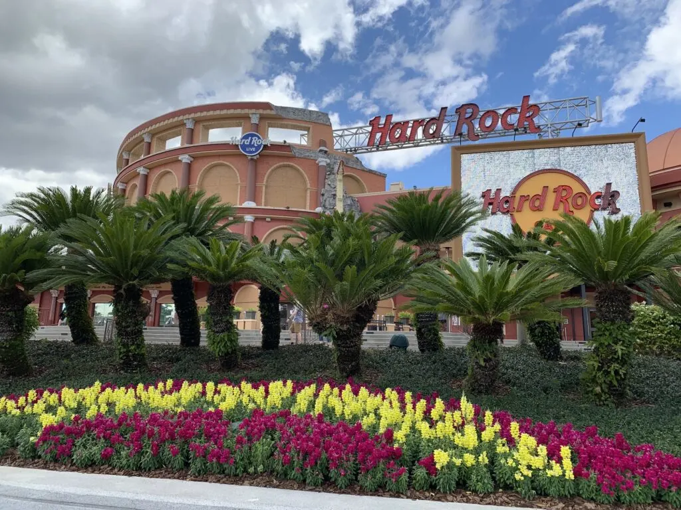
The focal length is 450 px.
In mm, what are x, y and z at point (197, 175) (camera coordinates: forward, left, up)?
(34406, 10855, 6048)

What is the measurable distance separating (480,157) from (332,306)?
1705cm

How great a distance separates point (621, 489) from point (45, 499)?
610 cm

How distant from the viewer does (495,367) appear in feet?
32.8

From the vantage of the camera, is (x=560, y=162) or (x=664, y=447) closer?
(x=664, y=447)

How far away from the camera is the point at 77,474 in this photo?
5582 millimetres

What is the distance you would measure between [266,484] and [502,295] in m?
5.99

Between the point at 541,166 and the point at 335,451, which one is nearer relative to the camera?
the point at 335,451

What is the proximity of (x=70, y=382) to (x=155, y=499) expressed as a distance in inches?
315

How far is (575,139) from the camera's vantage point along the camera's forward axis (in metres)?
23.8

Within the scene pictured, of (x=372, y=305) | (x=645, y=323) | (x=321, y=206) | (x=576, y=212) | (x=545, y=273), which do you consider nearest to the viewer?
(x=545, y=273)

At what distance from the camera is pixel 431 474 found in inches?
203

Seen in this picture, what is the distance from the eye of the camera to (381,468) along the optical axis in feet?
17.0

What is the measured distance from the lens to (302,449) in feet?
17.7

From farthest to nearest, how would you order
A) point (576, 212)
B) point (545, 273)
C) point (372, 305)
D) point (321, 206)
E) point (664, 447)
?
point (321, 206) → point (576, 212) → point (372, 305) → point (545, 273) → point (664, 447)

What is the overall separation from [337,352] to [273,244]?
6590 millimetres

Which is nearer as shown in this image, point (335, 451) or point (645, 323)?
point (335, 451)

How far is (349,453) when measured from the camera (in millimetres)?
5363

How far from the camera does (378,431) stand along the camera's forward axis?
20.9 ft

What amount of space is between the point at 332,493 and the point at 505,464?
201cm

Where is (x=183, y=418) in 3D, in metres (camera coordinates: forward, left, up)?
(6.71, 2.34, -2.43)

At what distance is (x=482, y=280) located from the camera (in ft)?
30.8

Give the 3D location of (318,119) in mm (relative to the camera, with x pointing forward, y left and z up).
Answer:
(36281, 1734, 10860)
